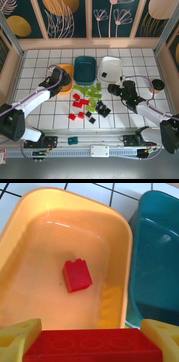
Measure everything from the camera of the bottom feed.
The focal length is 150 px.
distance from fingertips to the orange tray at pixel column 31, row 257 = 17 cm
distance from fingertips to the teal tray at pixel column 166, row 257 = 27 cm
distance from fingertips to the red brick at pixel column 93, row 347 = 3 cm
